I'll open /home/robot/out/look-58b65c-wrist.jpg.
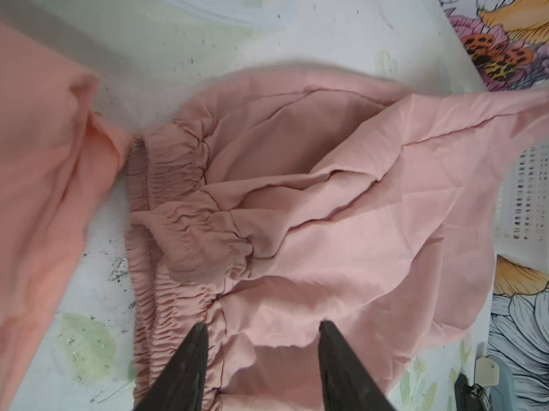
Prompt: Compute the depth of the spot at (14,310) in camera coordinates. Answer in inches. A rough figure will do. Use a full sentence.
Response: From where the picture was taken, the spot at (14,310) is about 5 in away.

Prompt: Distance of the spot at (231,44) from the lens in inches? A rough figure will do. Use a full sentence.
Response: The depth of the spot at (231,44) is 8 in.

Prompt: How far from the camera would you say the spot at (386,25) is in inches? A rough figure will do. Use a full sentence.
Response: In this image, the depth of the spot at (386,25) is roughly 13 in.

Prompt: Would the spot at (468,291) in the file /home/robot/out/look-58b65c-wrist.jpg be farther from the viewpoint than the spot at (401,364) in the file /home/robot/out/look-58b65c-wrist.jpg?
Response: yep

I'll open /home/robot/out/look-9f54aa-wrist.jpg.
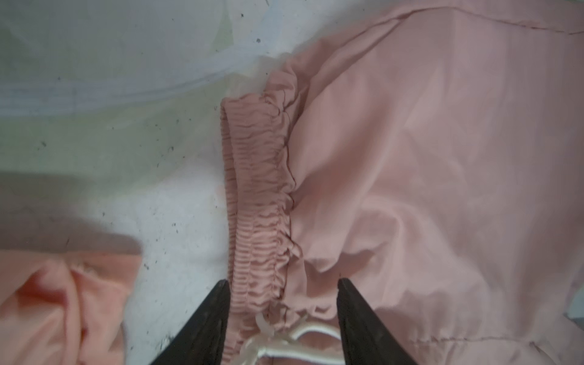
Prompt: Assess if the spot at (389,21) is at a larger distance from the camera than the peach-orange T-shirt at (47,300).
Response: yep

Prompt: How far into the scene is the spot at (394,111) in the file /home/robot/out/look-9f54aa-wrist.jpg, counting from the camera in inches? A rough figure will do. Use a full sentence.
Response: The distance between the lens and the spot at (394,111) in the file /home/robot/out/look-9f54aa-wrist.jpg is 6 in.

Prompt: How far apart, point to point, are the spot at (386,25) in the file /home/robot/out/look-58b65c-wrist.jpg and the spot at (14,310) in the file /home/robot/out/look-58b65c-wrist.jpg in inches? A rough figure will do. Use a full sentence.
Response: The direct distance between the spot at (386,25) in the file /home/robot/out/look-58b65c-wrist.jpg and the spot at (14,310) in the file /home/robot/out/look-58b65c-wrist.jpg works out to 17 in.

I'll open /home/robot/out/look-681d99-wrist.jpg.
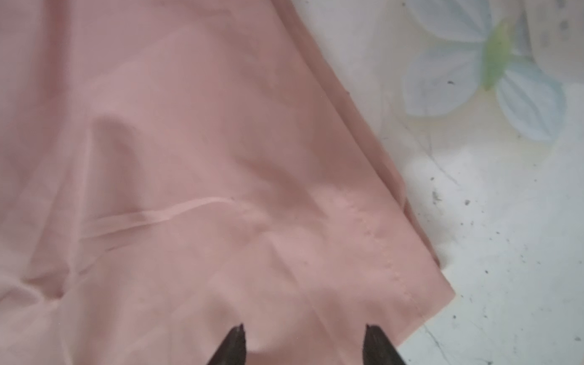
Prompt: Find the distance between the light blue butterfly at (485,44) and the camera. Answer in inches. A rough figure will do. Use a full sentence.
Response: The depth of the light blue butterfly at (485,44) is 5 in.

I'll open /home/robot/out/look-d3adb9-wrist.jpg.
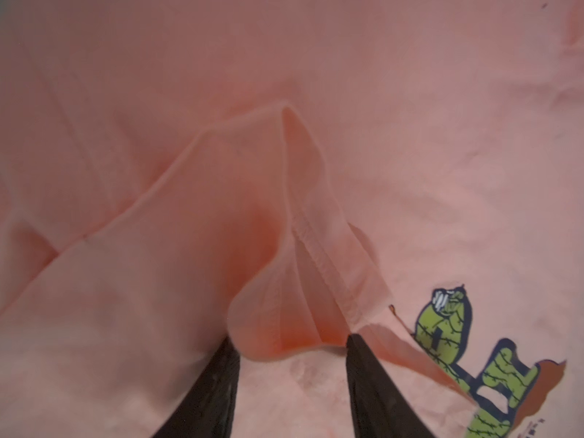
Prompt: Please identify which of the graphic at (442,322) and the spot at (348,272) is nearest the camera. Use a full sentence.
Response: The nearer to the camera, of the graphic at (442,322) and the spot at (348,272), is the spot at (348,272).

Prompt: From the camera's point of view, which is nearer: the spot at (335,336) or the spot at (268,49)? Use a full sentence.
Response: From the camera's viewpoint, the closer of the spot at (335,336) and the spot at (268,49) is the spot at (268,49).

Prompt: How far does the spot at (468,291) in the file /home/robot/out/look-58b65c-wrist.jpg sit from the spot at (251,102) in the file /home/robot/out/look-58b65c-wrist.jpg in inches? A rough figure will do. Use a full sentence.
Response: A string stretched from the spot at (251,102) in the file /home/robot/out/look-58b65c-wrist.jpg to the spot at (468,291) in the file /home/robot/out/look-58b65c-wrist.jpg would measure 15 in.

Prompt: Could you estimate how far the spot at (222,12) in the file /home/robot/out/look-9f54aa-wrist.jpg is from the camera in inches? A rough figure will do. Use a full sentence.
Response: The spot at (222,12) in the file /home/robot/out/look-9f54aa-wrist.jpg sits 6 in from the camera.

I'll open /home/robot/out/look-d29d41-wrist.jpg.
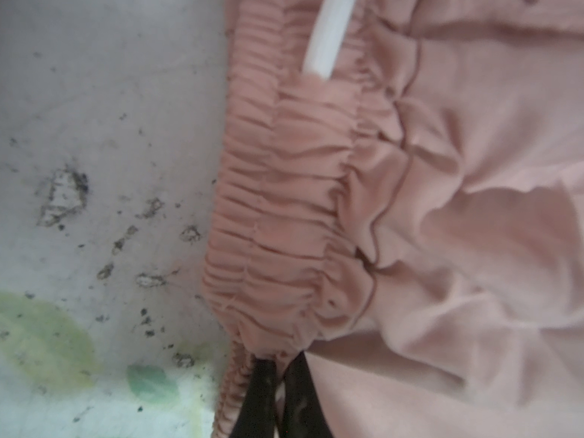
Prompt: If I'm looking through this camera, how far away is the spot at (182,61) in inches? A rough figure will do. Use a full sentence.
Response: The spot at (182,61) appears at a camera distance of 3 in.

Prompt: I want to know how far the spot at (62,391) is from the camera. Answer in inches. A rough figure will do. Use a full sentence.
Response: The estimated depth of the spot at (62,391) from the camera is 3 in.

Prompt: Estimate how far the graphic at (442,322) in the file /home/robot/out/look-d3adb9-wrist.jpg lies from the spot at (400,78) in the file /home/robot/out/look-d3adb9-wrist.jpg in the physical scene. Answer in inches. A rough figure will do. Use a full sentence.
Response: A string stretched from the spot at (400,78) in the file /home/robot/out/look-d3adb9-wrist.jpg to the graphic at (442,322) in the file /home/robot/out/look-d3adb9-wrist.jpg would measure 5 in.

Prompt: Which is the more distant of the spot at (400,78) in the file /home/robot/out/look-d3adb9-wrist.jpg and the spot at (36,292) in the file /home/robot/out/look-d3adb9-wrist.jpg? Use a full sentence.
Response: Between the spot at (400,78) in the file /home/robot/out/look-d3adb9-wrist.jpg and the spot at (36,292) in the file /home/robot/out/look-d3adb9-wrist.jpg, the more distant from the lens is the spot at (400,78) in the file /home/robot/out/look-d3adb9-wrist.jpg.

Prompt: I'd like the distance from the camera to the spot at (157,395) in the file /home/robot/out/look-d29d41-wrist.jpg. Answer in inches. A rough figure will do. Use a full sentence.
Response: The camera sees the spot at (157,395) in the file /home/robot/out/look-d29d41-wrist.jpg at a depth of 4 in.

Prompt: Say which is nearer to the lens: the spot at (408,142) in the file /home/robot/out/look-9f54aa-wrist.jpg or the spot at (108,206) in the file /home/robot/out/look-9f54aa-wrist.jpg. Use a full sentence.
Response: Between the spot at (408,142) in the file /home/robot/out/look-9f54aa-wrist.jpg and the spot at (108,206) in the file /home/robot/out/look-9f54aa-wrist.jpg, the lens is nearest to the spot at (108,206) in the file /home/robot/out/look-9f54aa-wrist.jpg.

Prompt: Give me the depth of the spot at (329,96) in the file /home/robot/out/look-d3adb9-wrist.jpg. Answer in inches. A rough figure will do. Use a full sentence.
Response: The distance between the lens and the spot at (329,96) in the file /home/robot/out/look-d3adb9-wrist.jpg is 4 in.

